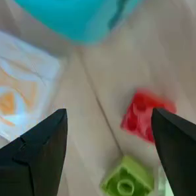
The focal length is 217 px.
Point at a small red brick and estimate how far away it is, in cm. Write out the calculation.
Location: (144, 114)
Edge pixels: (139, 136), (158, 96)
Size in pixels = √((158 - 139)² + (136 - 96)²) = 44 px
Actual size ≈ 3.4 cm
Depth = focal length · actual size / size in pixels = 217 · 3.4 / 44 = 16.8 cm
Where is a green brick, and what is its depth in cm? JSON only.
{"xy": [128, 181], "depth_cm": 16.7}
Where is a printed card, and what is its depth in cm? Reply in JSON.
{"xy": [15, 88], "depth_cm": 18.7}
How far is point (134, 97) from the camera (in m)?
0.165
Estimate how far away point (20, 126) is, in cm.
19.2
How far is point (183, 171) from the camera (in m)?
0.077
